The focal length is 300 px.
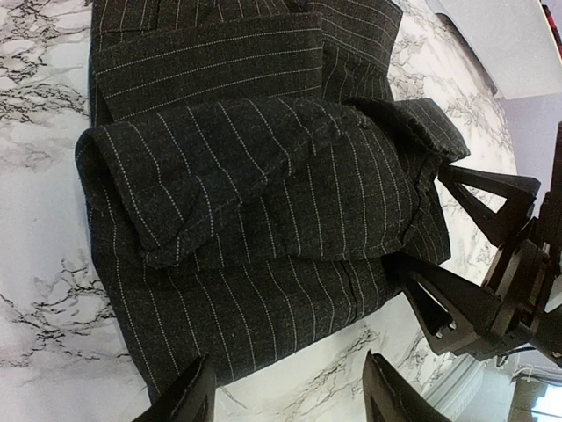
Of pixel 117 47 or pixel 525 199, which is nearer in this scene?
pixel 117 47

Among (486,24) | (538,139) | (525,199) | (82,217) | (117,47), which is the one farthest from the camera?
(538,139)

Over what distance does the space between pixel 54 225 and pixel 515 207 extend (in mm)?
281

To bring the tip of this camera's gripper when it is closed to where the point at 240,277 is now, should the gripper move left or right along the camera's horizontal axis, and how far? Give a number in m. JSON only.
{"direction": "left", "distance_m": 0.022}

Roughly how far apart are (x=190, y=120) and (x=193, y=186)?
2.6 cm

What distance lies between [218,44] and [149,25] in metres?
0.047

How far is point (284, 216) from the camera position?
128mm

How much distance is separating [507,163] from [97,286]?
2.153 ft

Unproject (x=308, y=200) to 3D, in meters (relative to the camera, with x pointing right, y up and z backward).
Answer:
(0.010, 0.007, -0.130)

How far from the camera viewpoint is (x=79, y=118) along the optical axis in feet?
0.391

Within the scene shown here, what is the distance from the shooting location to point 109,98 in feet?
0.340

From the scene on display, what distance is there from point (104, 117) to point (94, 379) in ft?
0.428

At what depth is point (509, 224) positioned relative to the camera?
0.180m

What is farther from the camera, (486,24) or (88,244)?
(486,24)

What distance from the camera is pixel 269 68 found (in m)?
0.138

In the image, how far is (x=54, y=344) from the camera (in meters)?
0.106

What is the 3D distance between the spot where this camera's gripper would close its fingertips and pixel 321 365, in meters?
0.115

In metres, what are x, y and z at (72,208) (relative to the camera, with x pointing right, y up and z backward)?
(-0.103, 0.004, -0.117)

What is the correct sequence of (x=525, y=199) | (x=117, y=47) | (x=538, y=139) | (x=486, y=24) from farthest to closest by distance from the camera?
(x=538, y=139) > (x=486, y=24) > (x=525, y=199) > (x=117, y=47)

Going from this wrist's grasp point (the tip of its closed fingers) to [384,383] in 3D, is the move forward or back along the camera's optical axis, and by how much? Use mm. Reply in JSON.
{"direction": "back", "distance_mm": 23}

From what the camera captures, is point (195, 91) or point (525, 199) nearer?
point (195, 91)

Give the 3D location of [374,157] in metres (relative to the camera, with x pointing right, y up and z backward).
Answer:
(0.043, 0.029, -0.140)

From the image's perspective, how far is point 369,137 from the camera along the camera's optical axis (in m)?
0.142

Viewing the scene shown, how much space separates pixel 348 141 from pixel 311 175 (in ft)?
0.080

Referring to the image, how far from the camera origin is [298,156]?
112 mm

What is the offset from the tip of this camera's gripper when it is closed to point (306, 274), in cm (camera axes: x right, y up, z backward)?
(0.9, 2.4, -5.3)

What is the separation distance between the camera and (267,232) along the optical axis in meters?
0.128
